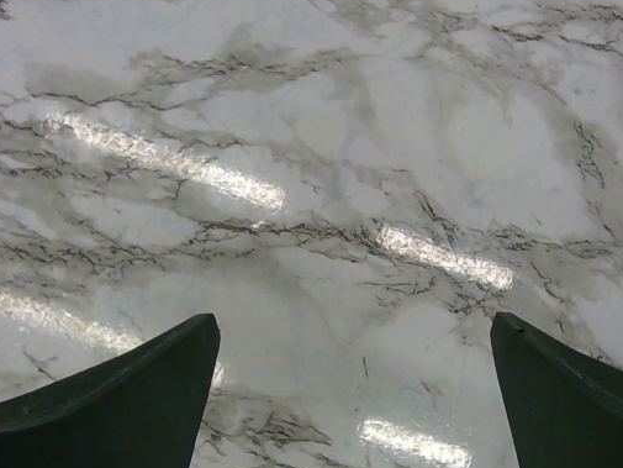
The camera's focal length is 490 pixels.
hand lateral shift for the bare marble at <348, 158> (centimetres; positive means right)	-0.7
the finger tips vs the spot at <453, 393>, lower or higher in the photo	higher
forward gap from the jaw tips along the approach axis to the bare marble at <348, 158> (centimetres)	14.7
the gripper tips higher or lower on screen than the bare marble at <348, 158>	lower
